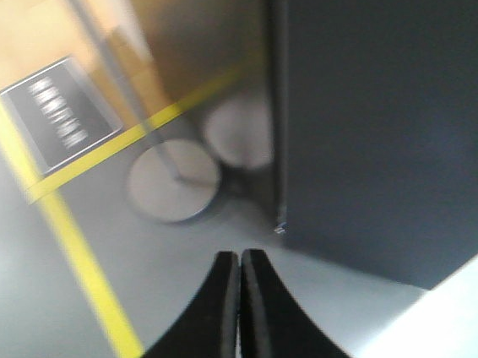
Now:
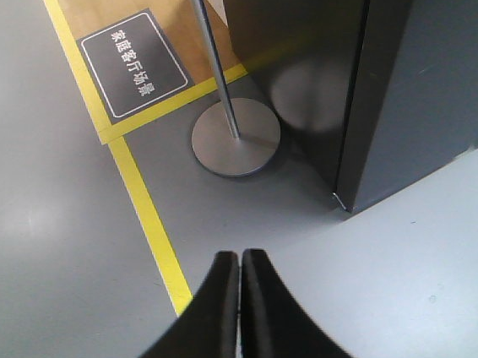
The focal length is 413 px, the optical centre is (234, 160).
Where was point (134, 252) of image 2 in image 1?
[76, 316]
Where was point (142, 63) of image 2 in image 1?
[72, 110]
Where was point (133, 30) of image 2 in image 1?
[59, 77]
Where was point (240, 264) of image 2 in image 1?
on the gripper
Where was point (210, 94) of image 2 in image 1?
[145, 138]
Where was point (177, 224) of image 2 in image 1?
[121, 279]
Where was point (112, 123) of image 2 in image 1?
[43, 177]
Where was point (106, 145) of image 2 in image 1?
[38, 202]
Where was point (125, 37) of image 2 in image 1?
[52, 84]
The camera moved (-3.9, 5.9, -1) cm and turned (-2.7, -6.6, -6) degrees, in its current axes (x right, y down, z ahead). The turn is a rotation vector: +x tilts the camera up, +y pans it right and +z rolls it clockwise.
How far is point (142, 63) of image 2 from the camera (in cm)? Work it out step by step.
Same point in image 1: (72, 110)
Lens distortion: small
Corrected for the turn = (72, 110) rotated by (2.7, 6.6, 6) degrees = (131, 79)
Parallax in y = 79 − 63 = 16 px
Pixels from centre = 79 − 160 = -81 px
Depth = (focal length × move down − pixels from centre × move ahead) / parallax = (413 × 5.9 − (-81) × (-1)) / 16 = (2436.7 − 81) / 16 = 2355.7 / 16 = 147.2 cm
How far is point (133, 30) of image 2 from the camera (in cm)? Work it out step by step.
Same point in image 1: (59, 77)
Lens distortion: small
Corrected for the turn = (59, 77) rotated by (2.7, 6.6, 6) degrees = (121, 45)
Parallax in y = 45 − 30 = 15 px
Pixels from centre = 45 − 160 = -115 px
Depth = (focal length × move down − pixels from centre × move ahead) / parallax = (413 × 5.9 − (-115) × (-1)) / 15 = (2436.7 − 115) / 15 = 2321.7 / 15 = 154.8 cm
